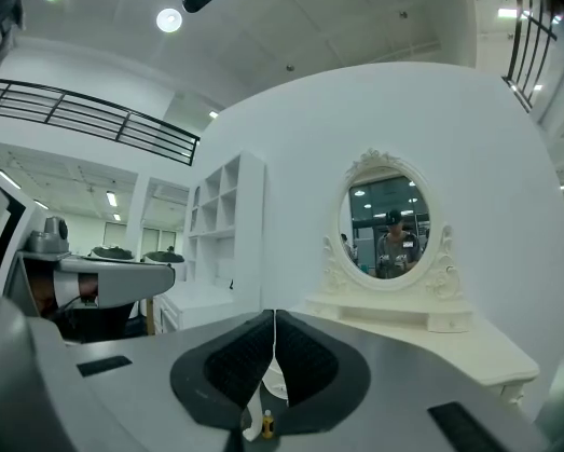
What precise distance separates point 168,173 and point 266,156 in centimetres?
229.2

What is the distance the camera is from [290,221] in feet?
3.652

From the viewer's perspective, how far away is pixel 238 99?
3.754 m

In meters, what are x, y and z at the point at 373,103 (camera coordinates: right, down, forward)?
(0.590, -0.784, 0.829)

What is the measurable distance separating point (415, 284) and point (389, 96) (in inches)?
42.29

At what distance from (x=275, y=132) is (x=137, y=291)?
1605 millimetres

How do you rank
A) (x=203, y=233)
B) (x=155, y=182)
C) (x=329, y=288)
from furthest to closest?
(x=155, y=182)
(x=203, y=233)
(x=329, y=288)

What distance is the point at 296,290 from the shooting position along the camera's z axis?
98.7 centimetres

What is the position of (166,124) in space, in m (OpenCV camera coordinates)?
(-2.415, -2.182, 2.681)

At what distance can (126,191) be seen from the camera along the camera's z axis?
2964 millimetres

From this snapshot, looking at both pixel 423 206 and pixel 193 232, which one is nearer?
pixel 423 206

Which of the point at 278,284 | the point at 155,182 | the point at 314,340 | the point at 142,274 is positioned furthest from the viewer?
the point at 155,182

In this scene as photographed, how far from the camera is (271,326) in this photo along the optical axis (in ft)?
0.314

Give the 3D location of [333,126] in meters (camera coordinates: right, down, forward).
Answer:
(0.358, -0.679, 1.000)

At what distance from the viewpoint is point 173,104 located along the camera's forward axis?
10.404 feet

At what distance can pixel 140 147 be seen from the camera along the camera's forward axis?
2285 millimetres

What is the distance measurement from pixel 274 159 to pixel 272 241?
27.66 inches

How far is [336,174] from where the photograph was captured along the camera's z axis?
0.937 metres

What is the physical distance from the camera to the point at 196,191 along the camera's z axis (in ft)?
5.762

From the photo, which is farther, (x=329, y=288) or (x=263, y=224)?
(x=263, y=224)

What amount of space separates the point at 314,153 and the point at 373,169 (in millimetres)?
428

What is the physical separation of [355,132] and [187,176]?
3.013 meters

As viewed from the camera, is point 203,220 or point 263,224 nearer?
point 263,224
